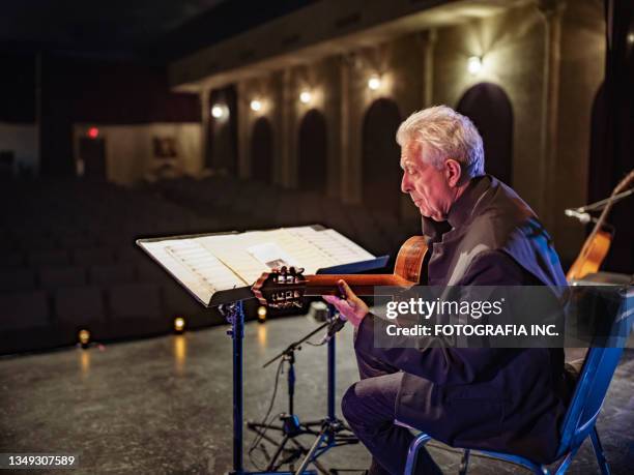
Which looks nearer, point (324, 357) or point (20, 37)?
point (324, 357)

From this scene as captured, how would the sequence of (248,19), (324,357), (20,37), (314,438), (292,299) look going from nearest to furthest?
1. (292,299)
2. (314,438)
3. (324,357)
4. (248,19)
5. (20,37)

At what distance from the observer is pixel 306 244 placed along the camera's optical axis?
2.35 metres

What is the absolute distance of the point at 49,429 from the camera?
2.95 m

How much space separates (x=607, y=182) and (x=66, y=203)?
694 centimetres

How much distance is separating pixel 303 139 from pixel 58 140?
766 centimetres

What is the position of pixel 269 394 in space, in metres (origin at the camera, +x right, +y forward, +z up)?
(-0.25, 3.40, -0.84)

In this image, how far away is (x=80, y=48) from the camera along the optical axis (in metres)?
17.3

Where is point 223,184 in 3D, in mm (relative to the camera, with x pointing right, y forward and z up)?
(-1847, 12555, 1041)

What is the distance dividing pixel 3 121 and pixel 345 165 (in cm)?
976

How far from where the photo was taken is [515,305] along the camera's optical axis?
1.46 meters

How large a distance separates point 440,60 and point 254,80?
6.79m

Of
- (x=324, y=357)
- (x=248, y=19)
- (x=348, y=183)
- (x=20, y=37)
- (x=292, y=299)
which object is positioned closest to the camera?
(x=292, y=299)

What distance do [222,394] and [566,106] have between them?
586 centimetres

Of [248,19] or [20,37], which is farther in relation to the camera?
[20,37]

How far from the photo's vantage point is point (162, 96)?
17.9 meters

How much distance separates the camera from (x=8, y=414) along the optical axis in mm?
3150

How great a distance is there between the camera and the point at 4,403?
10.8 ft

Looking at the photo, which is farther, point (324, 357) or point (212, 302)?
point (324, 357)

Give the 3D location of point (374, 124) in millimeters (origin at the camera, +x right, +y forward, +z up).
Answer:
(984, 10914, 1933)

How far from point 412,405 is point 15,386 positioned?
2754 mm

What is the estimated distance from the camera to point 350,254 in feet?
7.86

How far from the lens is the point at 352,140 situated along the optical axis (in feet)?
37.6
